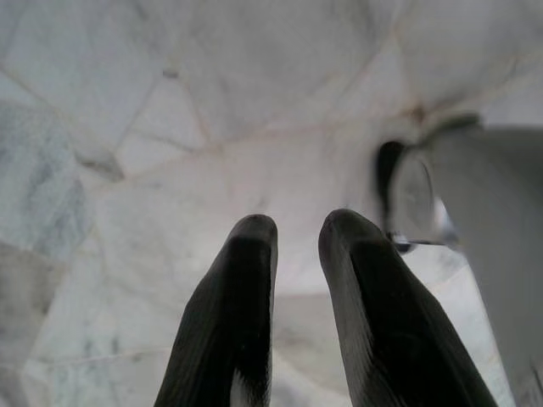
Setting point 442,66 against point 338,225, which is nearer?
point 338,225

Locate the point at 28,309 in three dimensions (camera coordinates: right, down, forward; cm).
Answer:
(-59.2, 25.7, 82.6)

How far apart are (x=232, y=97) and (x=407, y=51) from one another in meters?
0.32

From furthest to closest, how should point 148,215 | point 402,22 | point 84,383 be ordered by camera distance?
point 84,383 > point 148,215 > point 402,22

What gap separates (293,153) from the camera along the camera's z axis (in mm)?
634

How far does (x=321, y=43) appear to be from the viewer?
1.963ft

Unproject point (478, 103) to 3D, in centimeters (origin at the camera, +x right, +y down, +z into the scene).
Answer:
(34.9, -16.9, 58.7)

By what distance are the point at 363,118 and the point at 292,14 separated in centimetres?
21.8

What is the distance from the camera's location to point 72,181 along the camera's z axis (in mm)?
724

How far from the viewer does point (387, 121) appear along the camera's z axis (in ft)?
1.99

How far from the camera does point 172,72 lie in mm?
644

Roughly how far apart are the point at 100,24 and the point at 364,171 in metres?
0.57

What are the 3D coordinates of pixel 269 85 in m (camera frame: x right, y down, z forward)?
(-0.009, -0.210, 0.620)

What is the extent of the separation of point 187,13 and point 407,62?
400 mm

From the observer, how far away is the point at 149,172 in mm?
687

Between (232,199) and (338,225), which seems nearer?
(338,225)

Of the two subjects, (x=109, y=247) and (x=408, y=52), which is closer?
(x=408, y=52)

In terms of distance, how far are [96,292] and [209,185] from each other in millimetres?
376

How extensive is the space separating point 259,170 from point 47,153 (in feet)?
1.50

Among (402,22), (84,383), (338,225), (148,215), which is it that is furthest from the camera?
(84,383)

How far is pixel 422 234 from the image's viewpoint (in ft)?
0.94

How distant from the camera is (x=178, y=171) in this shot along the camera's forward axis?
67.5 centimetres

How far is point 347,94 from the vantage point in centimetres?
60.6
